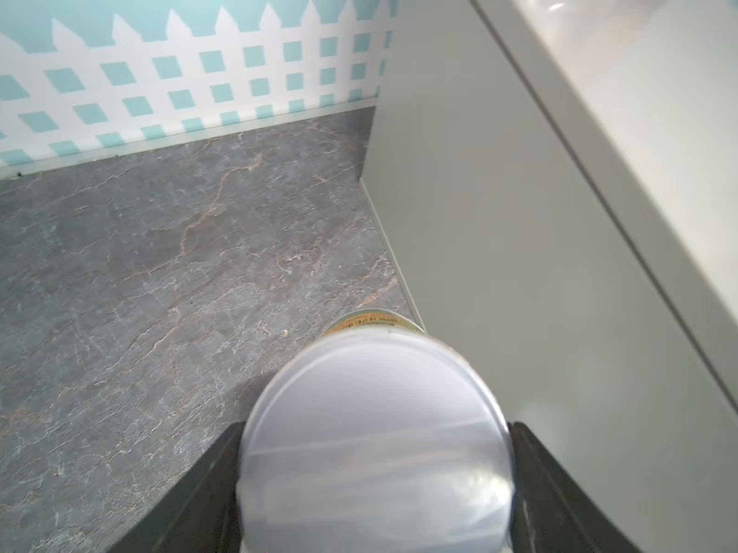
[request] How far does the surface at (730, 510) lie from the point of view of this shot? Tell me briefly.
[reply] It's about 6.0 inches away.
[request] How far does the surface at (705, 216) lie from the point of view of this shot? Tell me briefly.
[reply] It's about 5.7 inches away.
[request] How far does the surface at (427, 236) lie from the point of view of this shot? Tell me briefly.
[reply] It's about 14.2 inches away.
